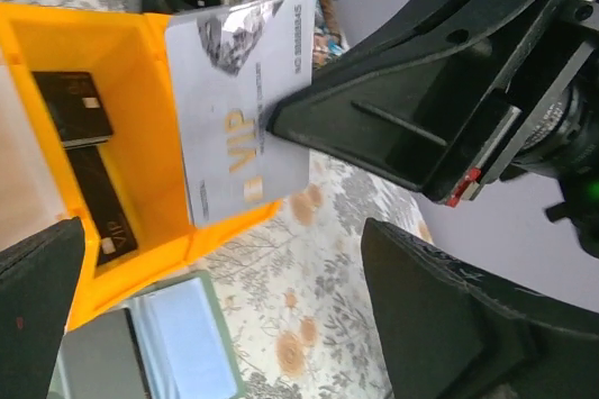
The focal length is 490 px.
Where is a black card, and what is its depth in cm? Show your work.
Pixel: (69, 90)
Edges: (61, 72), (90, 144)
Span in the image = √((90 − 61)² + (144 − 72)²) = 78 px
Real span ≈ 5.7 cm
Depth = focal length × real span ÷ span in the image = 490 × 5.7 ÷ 78 = 35.8 cm
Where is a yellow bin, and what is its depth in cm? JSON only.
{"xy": [52, 37], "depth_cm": 30.1}
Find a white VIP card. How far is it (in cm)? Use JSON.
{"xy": [237, 47], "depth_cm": 16.0}
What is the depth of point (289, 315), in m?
0.473
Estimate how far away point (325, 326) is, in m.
0.511
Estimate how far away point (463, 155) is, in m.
0.198
